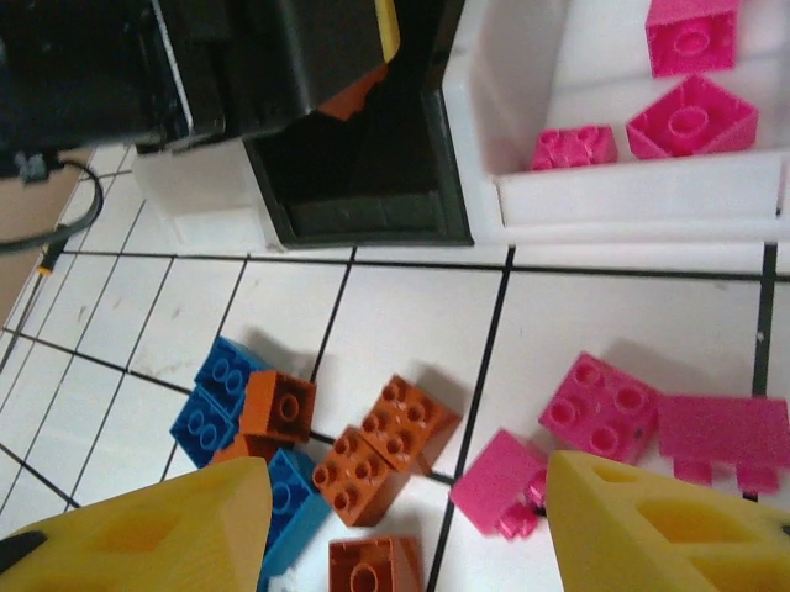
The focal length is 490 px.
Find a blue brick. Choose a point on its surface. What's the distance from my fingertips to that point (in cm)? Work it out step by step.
Where the fingertips would meet: at (405, 481), depth ≈ 9.3 cm
Blue brick: at (201, 428), depth ≈ 27.4 cm
Ahead = object depth − fingertip depth = 27.4 − 9.3 = 18.1 cm
Right of the fingertips ≈ -11.1 cm
Down from the fingertips ≈ 3.8 cm
Straight-line distance = √(ahead² + right² + down²) = √(18.1² + (-11.1)² + 3.8²) = 21.6 cm
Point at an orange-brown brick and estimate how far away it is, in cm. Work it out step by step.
Position in the image: (354, 480)
Edge pixels: (328, 455), (386, 508)
Size in pixels = √((386 − 328)² + (508 − 455)²) = 79 px
Actual size ≈ 3.5 cm
Depth = focal length × actual size ÷ size in pixels = 490 × 3.5 ÷ 79 = 21.7 cm
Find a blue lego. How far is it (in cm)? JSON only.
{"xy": [300, 508], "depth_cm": 21.9}
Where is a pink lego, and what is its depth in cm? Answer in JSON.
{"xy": [698, 117], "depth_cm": 18.4}
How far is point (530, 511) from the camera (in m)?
0.175
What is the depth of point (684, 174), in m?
0.158
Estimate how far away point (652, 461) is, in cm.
16.9
